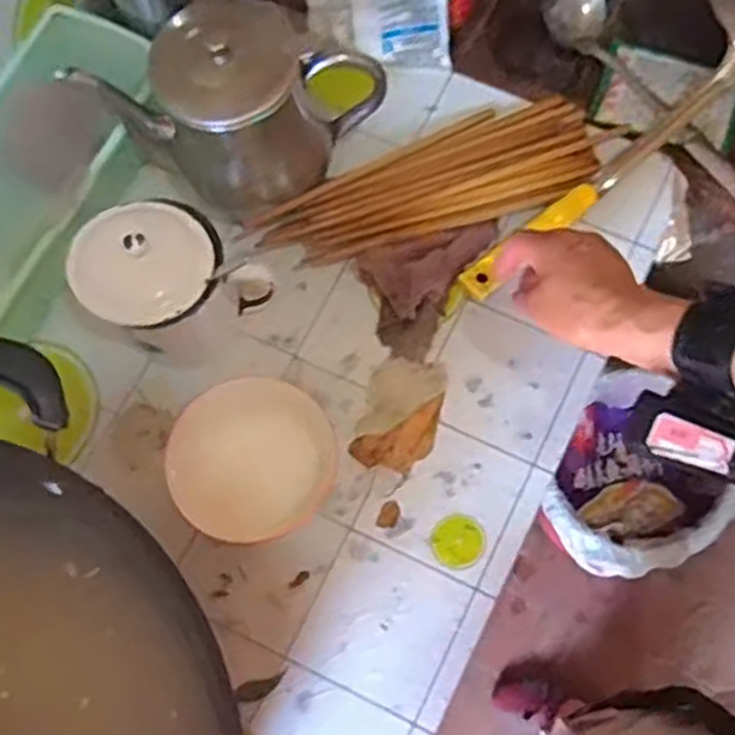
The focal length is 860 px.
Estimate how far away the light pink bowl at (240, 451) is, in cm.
61.5
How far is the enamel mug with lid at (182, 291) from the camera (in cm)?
61.7
